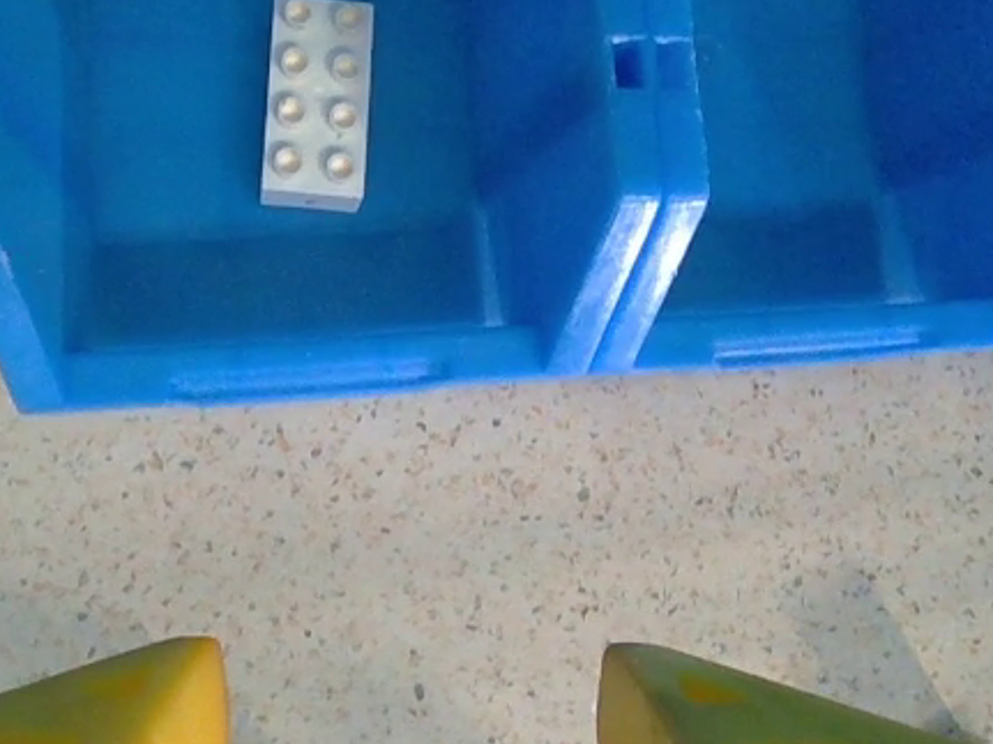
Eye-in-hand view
[request] is the white lego @ (x=314, y=166) on the right of the claw?
[reply] No.
[request] Does a forward translation of 10 cm leave the gripper's fingertips short of the point level with the white lego @ (x=314, y=166)?
[reply] Yes.
